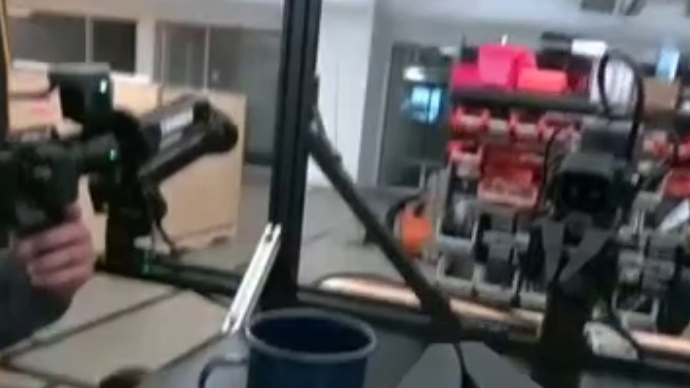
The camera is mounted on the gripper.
- the spot at pixel 466,8 camera range (m): 4.40
- distance from camera to the spot at pixel 441,211 (m): 2.29
- the spot at pixel 533,94 camera distance (m): 2.06
- the spot at pixel 193,8 camera distance (m): 4.58
